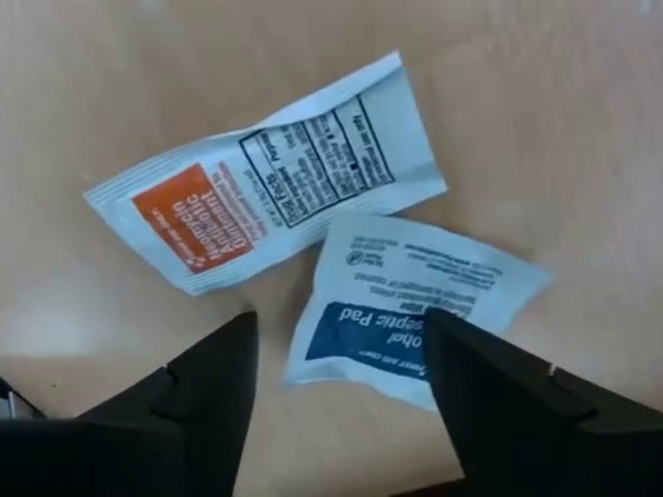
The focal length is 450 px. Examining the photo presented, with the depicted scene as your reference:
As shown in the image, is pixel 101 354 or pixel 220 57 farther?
pixel 101 354

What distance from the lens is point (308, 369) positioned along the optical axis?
106 mm

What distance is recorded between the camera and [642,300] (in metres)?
0.105

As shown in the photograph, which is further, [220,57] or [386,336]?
[386,336]

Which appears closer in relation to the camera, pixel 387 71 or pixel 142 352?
pixel 387 71

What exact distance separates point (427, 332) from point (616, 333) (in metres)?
0.046

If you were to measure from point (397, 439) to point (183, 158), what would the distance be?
9.7cm

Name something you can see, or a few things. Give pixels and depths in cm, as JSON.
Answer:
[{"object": "blue-print packet", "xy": [419, 311], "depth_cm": 10.1}, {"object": "orange-label packet", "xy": [267, 173], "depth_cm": 7.9}]

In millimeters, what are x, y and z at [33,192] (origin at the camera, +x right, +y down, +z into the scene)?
(-56, -11, 79)

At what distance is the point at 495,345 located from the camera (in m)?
0.084

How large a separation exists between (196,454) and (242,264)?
0.038m

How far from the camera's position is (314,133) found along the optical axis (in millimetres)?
77

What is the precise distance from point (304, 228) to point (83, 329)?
57 millimetres

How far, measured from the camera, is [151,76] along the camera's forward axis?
0.071 m

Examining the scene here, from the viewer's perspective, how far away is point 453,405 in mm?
90

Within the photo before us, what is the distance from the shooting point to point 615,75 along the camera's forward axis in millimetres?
77

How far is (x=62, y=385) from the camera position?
10.7 centimetres

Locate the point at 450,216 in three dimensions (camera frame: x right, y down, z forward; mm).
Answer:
(23, -6, 89)
